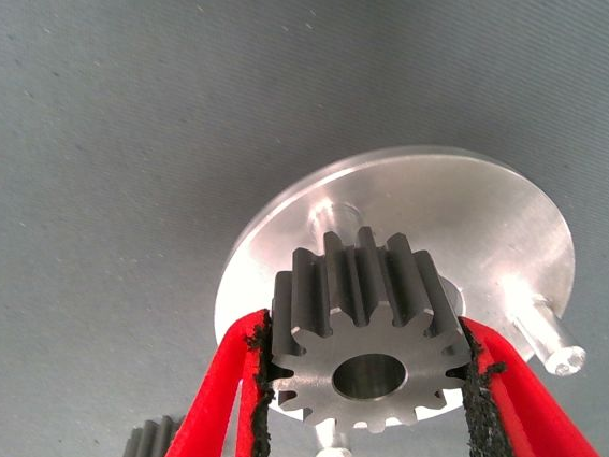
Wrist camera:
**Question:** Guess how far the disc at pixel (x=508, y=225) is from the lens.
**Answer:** 13.7 cm

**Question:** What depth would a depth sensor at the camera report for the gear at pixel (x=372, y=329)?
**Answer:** 7.8 cm

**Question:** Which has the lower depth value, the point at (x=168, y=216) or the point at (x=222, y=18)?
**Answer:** the point at (x=222, y=18)

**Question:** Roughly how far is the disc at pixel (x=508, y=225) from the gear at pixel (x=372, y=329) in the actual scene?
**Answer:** 8.4 cm

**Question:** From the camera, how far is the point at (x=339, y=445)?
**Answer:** 15.8 cm

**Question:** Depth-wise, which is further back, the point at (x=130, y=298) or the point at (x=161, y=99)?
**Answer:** the point at (x=130, y=298)

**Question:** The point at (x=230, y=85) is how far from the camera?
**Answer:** 11.2 cm

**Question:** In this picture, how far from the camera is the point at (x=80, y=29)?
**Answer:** 10.2 cm

